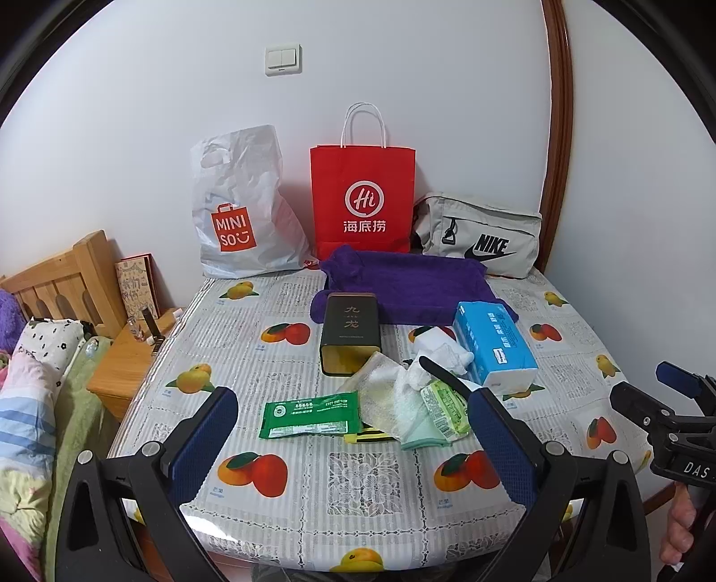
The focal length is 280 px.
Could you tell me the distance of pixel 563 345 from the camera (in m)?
0.424

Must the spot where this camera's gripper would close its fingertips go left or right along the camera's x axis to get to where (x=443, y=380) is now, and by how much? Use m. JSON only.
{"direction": "right", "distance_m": 0.102}

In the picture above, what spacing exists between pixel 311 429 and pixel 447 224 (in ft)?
1.753

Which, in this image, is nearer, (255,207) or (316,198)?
(255,207)

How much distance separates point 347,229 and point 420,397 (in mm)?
433

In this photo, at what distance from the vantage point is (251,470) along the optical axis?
260mm

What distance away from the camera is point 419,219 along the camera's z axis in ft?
2.126

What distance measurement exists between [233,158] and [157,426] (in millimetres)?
459

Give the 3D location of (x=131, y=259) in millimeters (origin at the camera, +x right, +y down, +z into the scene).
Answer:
(-719, -166, 663)

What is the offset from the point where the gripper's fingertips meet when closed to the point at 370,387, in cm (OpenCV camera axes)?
(2.0, 5.8, 19.5)

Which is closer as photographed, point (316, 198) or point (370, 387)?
point (370, 387)

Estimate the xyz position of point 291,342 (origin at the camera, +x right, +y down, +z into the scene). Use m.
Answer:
(-0.100, 0.050, 0.435)

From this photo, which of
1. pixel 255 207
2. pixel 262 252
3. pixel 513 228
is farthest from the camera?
pixel 513 228

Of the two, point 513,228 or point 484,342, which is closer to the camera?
point 484,342

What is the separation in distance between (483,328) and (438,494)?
0.804 feet

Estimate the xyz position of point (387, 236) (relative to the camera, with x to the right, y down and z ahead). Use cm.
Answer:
(7.9, -17.5, 62.7)

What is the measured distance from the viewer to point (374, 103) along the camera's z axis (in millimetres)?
536

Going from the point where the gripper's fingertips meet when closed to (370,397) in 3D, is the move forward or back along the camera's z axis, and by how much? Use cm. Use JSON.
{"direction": "forward", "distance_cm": 18.2}

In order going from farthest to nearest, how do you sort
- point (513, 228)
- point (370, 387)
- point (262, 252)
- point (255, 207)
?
point (513, 228)
point (262, 252)
point (255, 207)
point (370, 387)

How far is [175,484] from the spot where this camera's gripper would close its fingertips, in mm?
92

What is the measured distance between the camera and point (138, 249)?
0.679 metres

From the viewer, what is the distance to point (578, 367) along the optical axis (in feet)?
1.230

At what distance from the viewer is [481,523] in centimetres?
20.4

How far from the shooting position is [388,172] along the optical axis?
539 mm

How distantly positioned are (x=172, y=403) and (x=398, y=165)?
2.004 ft

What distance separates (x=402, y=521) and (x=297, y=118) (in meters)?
0.784

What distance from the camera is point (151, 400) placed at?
31.5 cm
